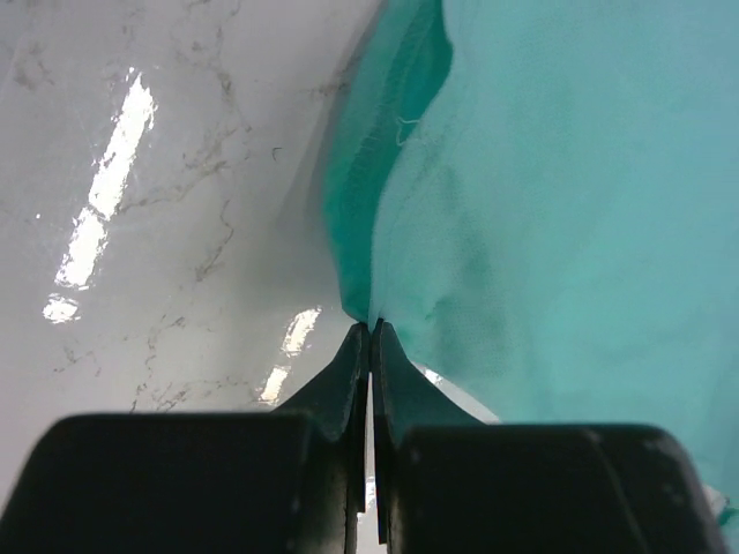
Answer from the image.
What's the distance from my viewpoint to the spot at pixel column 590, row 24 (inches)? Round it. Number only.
6
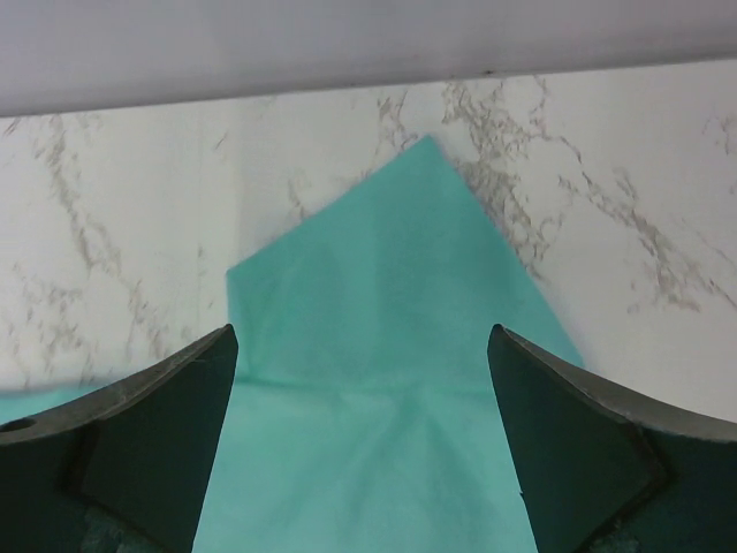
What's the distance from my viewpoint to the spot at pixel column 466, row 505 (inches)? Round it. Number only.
9
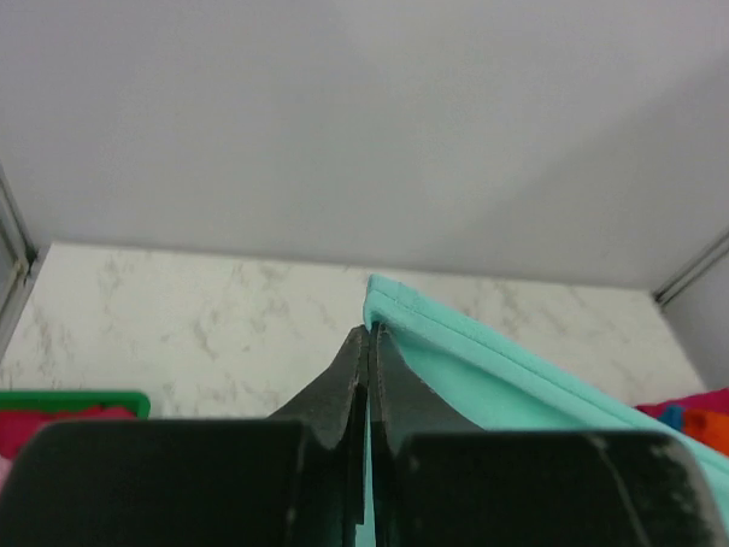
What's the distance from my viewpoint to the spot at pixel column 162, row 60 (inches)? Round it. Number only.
21
